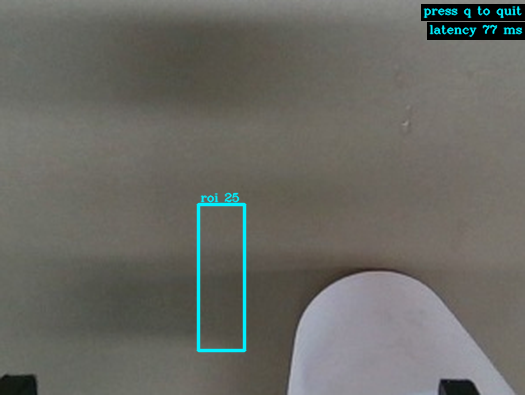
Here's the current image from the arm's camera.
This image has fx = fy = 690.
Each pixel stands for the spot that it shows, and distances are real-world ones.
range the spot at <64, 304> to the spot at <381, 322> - 11.5 centimetres
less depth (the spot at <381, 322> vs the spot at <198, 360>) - The spot at <381, 322>
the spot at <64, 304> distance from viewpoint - 24.8 centimetres
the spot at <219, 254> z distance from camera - 24.2 centimetres
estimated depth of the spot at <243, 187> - 23.2 centimetres
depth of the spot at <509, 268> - 24.6 centimetres
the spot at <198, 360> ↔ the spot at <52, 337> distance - 5.3 centimetres
